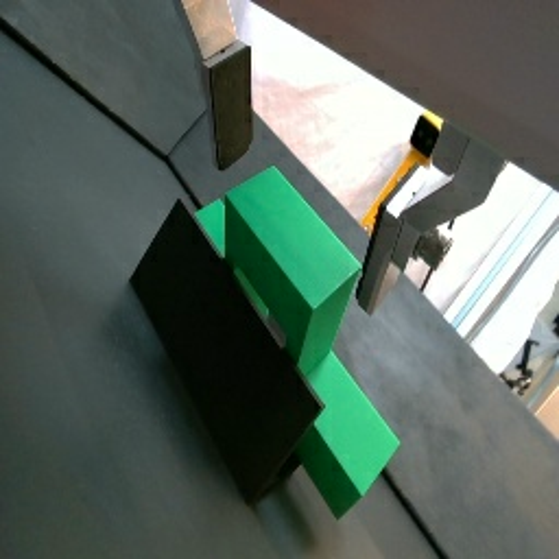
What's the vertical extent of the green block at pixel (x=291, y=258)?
9.1 centimetres.

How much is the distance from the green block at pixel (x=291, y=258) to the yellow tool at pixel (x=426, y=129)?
47.4 centimetres.

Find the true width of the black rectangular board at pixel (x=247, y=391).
5.0 centimetres.

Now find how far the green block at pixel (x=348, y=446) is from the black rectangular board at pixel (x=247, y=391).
5.4 centimetres.

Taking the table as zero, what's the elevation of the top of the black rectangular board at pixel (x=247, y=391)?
4.6 centimetres.

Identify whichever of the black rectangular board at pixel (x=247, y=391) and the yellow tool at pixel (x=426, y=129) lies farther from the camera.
The yellow tool.

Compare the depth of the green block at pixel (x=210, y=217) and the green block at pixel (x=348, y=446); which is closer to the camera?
The green block at pixel (x=348, y=446).

